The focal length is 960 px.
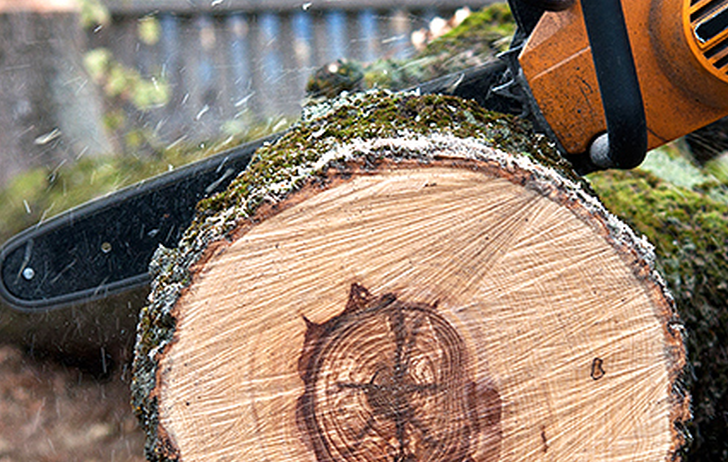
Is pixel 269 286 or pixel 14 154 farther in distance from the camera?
pixel 14 154

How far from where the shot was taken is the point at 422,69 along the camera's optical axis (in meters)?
2.48

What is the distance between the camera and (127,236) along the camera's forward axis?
1.80 meters

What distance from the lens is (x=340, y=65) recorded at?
2.36 m

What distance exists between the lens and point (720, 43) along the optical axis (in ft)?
5.20

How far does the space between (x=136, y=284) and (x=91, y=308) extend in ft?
2.05

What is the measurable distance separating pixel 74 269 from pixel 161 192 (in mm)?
245

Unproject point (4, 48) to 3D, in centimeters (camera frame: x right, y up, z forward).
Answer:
(-177, 90, 472)

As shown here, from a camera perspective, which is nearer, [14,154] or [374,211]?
[374,211]

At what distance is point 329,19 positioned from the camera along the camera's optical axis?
18.9 feet

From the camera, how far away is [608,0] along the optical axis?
1.50 m

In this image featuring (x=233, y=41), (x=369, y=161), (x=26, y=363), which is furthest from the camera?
(x=233, y=41)

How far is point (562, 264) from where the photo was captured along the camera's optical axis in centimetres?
135

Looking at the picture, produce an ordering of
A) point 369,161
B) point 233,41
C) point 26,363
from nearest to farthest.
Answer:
point 369,161 → point 26,363 → point 233,41

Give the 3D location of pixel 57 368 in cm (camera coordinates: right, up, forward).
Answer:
(-131, -59, 411)

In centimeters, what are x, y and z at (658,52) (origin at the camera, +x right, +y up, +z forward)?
(50, 31, 164)

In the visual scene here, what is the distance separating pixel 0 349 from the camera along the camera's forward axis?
4.36m

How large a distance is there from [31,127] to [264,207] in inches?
148

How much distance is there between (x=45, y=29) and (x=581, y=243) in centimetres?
410

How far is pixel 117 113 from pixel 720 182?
4025 mm

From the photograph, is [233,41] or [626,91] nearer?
[626,91]

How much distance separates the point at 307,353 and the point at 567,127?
0.65 meters

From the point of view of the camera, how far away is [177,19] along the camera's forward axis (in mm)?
5571
